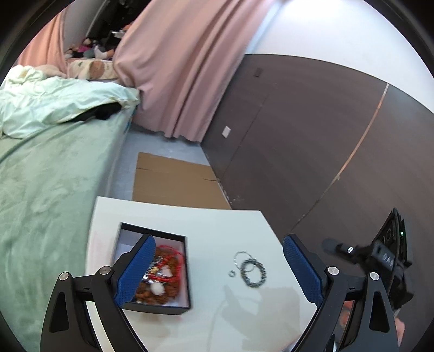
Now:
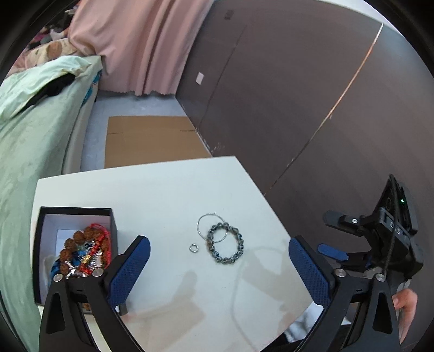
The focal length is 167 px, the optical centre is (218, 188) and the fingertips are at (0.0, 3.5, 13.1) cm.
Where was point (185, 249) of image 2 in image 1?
[226, 273]
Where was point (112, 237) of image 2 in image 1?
[185, 258]
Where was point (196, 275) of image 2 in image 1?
[233, 292]
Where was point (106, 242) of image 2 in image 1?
[173, 260]
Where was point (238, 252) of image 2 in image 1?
[262, 280]
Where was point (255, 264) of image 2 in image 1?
[273, 290]
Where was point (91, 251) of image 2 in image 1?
[159, 265]
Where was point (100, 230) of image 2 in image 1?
[171, 251]
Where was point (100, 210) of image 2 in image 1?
[176, 236]
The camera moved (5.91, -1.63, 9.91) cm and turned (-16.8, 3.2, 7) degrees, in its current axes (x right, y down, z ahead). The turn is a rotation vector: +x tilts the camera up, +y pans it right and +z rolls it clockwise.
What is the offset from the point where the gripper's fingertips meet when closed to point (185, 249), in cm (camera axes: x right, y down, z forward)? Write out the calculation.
In image 1: (226, 273)
Lens distortion: too large to triangulate
Depth ≈ 22.4 cm
Right of the camera ≈ -4.7 cm
Down from the camera ≈ 8.7 cm
Offset = (right, down, depth) − fingertips = (-4.7, 8.7, 22.4) − (0.0, 3.5, 13.1) = (-4.7, 5.2, 9.3) cm
Between the fingers? no
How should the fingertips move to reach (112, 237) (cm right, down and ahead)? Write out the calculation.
In image 1: (185, 258)
Lens distortion: too large to triangulate
Depth ≈ 14.4 cm
Right of the camera ≈ -11.1 cm
Down from the camera ≈ 5.1 cm
Offset = (right, down, depth) − fingertips = (-11.1, 5.1, 14.4) − (0.0, 3.5, 13.1) = (-11.1, 1.6, 1.3) cm
Between the fingers? no
